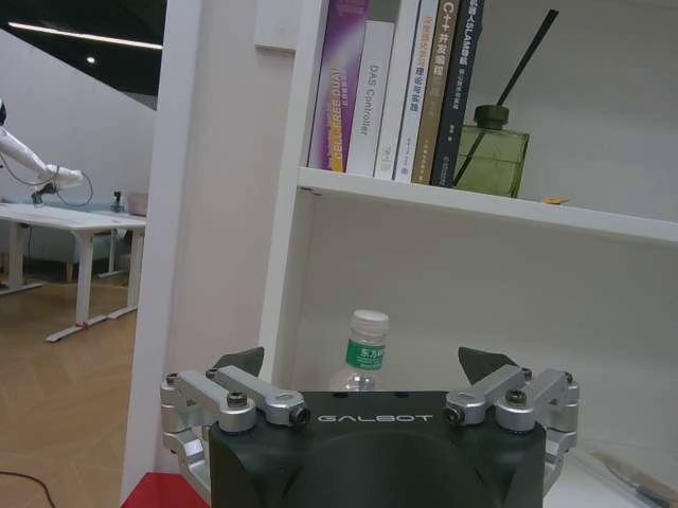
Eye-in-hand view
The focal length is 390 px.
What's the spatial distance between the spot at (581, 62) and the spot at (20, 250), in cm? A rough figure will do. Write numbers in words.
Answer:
Three hundred sixty-three centimetres
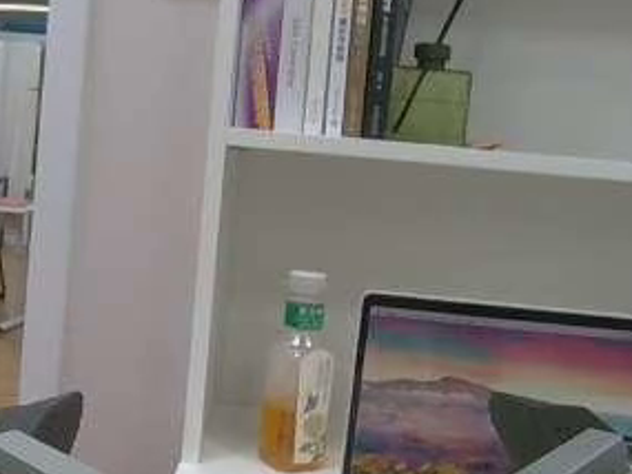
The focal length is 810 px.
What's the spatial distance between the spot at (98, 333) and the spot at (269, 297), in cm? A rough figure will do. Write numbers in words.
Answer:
Twenty-two centimetres
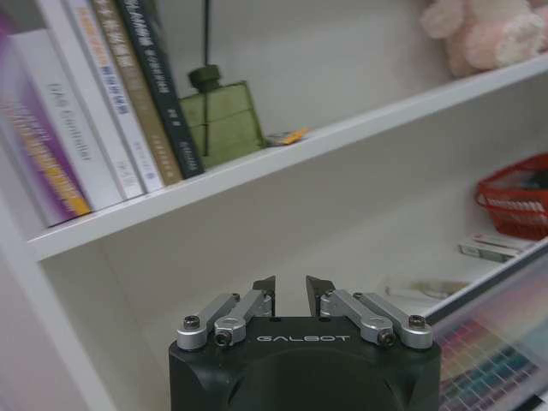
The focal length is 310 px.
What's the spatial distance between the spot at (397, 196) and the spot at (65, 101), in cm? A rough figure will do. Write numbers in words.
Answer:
Fifty-seven centimetres
